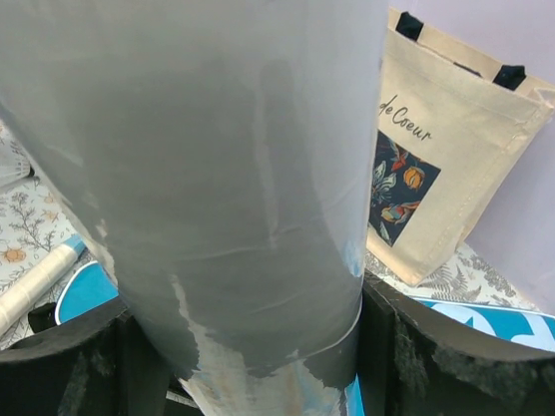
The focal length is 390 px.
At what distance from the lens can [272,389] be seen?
0.106m

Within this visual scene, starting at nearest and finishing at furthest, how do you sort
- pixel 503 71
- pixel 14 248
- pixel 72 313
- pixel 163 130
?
pixel 163 130 < pixel 72 313 < pixel 14 248 < pixel 503 71

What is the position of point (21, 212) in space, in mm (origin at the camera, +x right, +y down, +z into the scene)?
(-301, 6, 446)

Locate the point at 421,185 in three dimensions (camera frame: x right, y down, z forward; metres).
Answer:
(0.173, -0.027, 0.475)

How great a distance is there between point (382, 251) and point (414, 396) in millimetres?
484

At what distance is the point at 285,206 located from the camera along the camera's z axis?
0.231ft

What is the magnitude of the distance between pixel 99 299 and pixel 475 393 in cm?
37.4

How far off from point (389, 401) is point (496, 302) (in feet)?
1.771

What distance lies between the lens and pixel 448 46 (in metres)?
0.587

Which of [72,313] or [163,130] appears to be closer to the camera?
[163,130]

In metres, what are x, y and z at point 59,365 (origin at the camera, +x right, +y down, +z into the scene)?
(-0.035, 0.025, 0.060)

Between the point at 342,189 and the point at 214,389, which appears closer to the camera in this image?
the point at 342,189

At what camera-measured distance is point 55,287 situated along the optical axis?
38.5 cm

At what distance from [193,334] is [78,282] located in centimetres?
33.7

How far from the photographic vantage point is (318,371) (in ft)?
0.357

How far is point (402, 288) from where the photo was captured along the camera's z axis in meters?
0.519

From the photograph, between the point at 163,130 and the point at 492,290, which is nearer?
the point at 163,130

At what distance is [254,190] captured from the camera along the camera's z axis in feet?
0.217

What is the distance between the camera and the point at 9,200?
0.455 m

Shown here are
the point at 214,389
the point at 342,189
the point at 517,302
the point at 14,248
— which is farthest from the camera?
the point at 517,302

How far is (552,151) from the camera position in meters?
0.525

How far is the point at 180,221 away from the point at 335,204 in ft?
0.099

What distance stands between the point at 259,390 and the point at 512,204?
0.589 m
